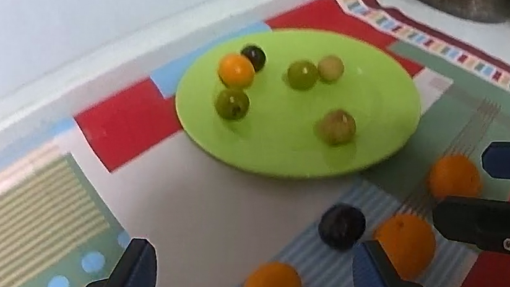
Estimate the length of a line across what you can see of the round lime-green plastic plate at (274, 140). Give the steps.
True size ≈ 21.7 cm
Edge pixels: (176, 104), (419, 104)
Size in the image = 419 − 176 = 243 px
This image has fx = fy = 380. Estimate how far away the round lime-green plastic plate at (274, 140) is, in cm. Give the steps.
Depth = focal length × true size ÷ size in the image = 380 × 21.7 ÷ 243 = 33.9 cm
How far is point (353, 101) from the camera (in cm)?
34.4
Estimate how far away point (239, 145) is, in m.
0.295
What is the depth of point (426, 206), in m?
0.259
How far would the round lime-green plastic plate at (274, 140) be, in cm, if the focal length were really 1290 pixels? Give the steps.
Depth = focal length × true size ÷ size in the image = 1290 × 21.7 ÷ 243 = 115.2 cm
